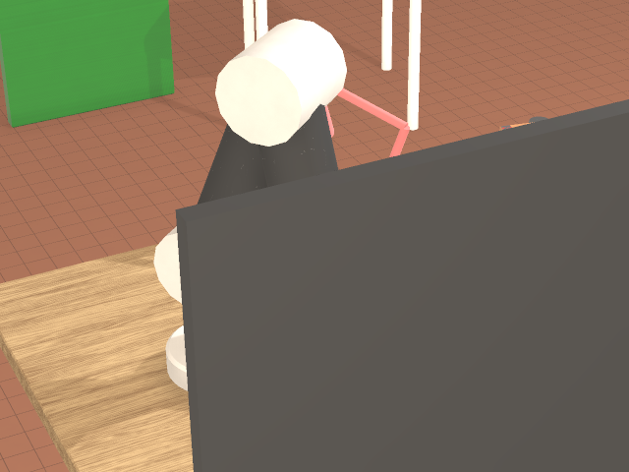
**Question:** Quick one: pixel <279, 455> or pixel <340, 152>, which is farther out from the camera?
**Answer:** Pixel <340, 152> is further.

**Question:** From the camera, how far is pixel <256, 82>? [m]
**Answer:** Depth: 1.51 m.

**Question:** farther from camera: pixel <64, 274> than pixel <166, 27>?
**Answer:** no

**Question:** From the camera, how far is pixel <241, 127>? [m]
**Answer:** I'd say 1.54 m.

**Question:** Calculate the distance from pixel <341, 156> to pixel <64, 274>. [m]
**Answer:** About 1.76 m apart.

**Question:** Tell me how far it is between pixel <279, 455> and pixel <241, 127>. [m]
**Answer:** It comes to 0.47 m.

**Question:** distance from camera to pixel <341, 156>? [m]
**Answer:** About 3.68 m.

